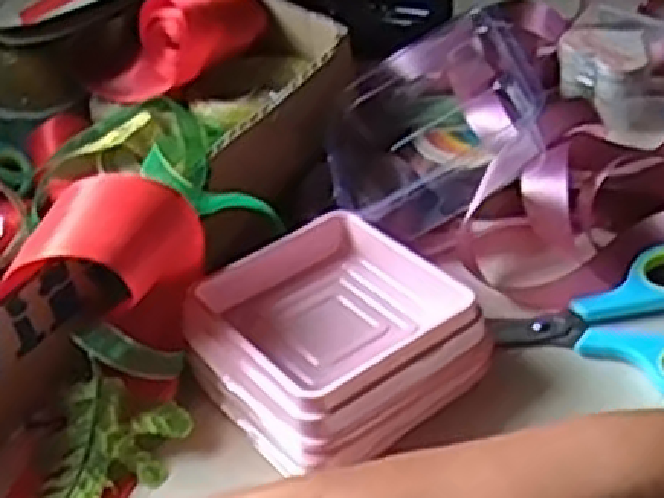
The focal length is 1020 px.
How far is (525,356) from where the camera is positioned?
1.394 ft

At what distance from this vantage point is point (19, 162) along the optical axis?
21.09 inches

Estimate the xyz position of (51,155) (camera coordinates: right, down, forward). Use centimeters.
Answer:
(-14.4, -4.8, 51.6)

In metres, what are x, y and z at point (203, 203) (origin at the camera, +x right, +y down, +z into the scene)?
(-0.053, -0.019, 0.424)

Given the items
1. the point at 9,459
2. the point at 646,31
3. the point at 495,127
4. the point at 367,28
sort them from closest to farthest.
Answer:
the point at 9,459 < the point at 495,127 < the point at 646,31 < the point at 367,28

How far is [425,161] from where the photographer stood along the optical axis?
0.495 m

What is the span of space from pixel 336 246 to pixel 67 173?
0.133 metres

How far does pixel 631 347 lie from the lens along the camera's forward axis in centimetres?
41.5

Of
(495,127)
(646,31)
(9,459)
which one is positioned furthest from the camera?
(646,31)

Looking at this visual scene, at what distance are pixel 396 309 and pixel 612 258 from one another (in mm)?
97

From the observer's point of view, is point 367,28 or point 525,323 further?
point 367,28

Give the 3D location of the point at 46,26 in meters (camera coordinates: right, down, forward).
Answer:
(-0.150, -0.117, 0.529)

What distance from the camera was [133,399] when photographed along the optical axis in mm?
404

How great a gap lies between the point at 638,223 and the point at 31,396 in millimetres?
265

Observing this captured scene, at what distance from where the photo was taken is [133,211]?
0.376 metres

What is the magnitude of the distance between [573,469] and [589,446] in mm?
12

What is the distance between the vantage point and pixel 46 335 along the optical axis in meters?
0.416

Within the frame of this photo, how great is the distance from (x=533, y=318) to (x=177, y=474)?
163 mm

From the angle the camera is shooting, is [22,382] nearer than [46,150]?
Yes

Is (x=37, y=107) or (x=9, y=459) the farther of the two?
(x=37, y=107)

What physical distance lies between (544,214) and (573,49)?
0.128 m

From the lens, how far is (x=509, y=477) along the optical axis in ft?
0.905

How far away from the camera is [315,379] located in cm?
39.2
